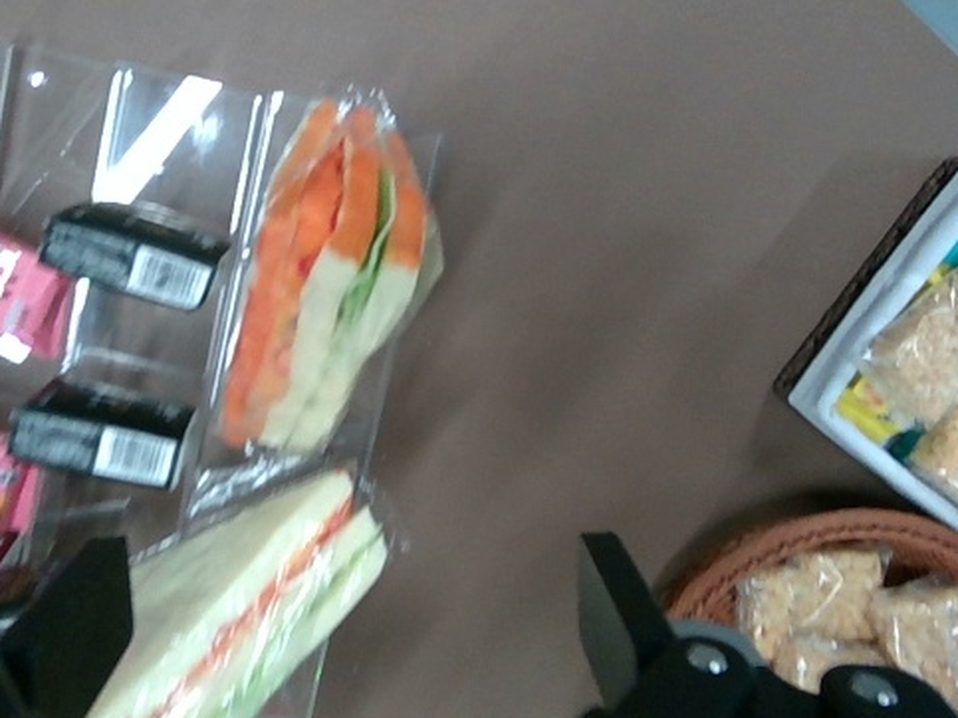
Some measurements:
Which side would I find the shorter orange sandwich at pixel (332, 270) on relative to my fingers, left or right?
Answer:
Left, no doubt.
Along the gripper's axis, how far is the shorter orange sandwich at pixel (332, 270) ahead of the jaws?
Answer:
Roughly 0.084 m.
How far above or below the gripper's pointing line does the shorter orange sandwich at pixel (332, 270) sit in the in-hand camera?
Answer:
0.045 m up in the wrist view.
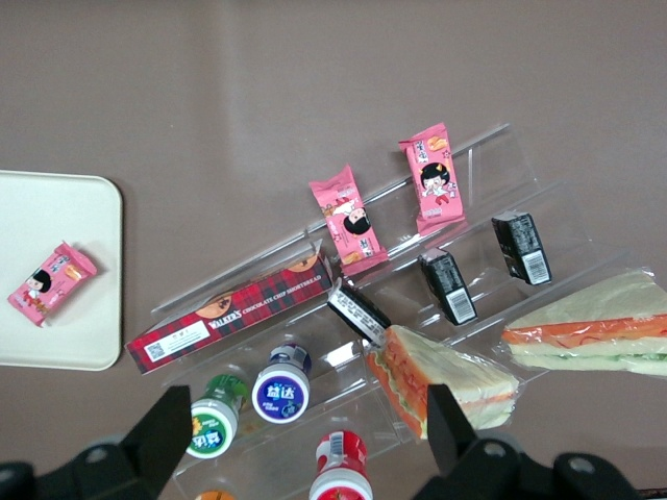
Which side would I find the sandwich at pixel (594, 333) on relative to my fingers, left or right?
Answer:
Right, no doubt.
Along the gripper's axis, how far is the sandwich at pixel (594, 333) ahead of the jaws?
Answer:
Roughly 0.177 m.
